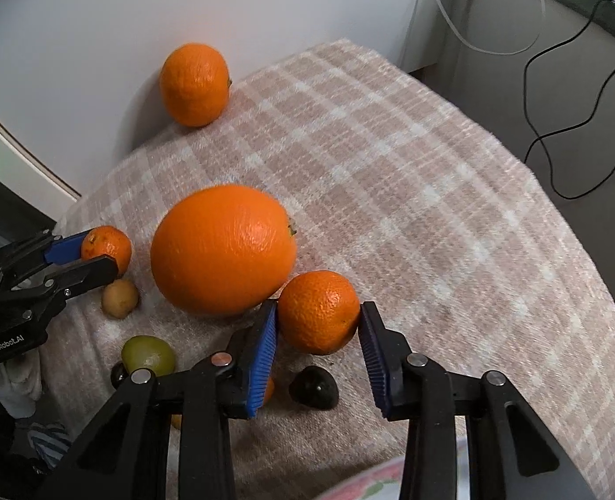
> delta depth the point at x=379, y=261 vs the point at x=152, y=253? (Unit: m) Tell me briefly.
0.035 m more distance.
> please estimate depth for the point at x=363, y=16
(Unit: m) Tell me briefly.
About 0.244 m from the camera.
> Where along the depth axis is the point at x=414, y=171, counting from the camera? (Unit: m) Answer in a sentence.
It's roughly 0.168 m from the lens.
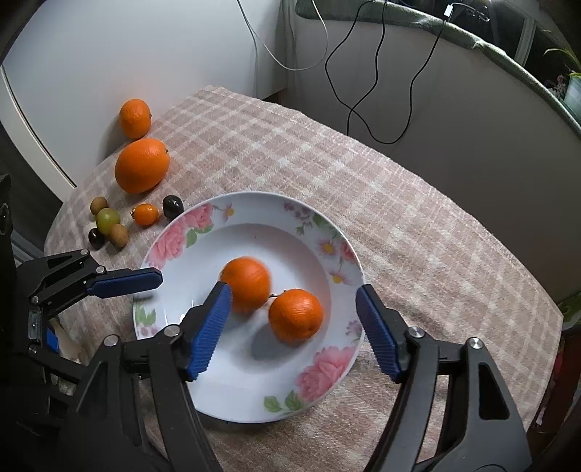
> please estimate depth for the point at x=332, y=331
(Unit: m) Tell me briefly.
About 0.141 m from the camera.
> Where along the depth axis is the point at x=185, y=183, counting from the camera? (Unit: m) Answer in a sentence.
It's roughly 0.243 m from the lens.
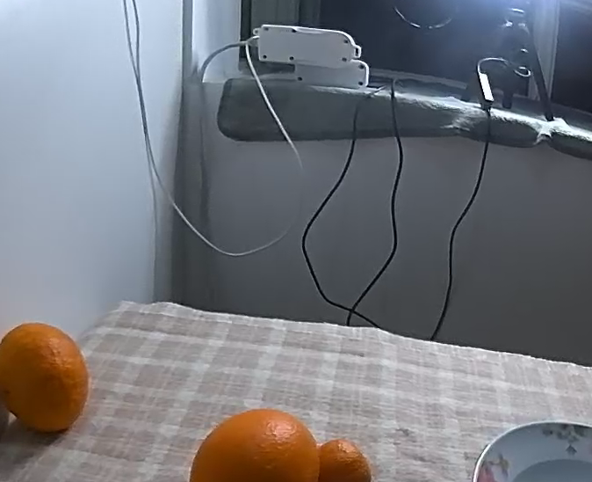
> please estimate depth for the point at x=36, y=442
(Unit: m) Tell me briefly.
About 0.311 m from the camera.
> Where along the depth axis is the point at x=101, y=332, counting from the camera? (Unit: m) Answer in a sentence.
It's roughly 0.447 m from the lens.
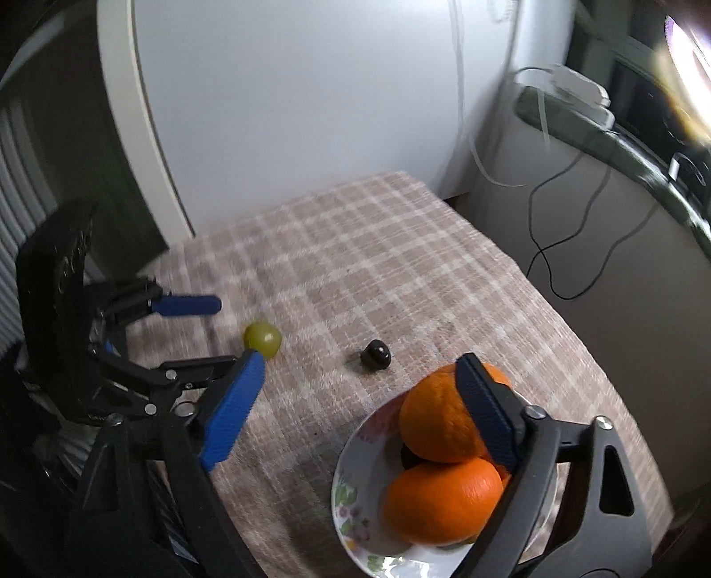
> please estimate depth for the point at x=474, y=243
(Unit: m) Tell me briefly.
About 0.330 m from the camera.
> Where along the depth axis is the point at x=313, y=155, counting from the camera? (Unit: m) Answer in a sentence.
It's roughly 0.361 m from the lens.
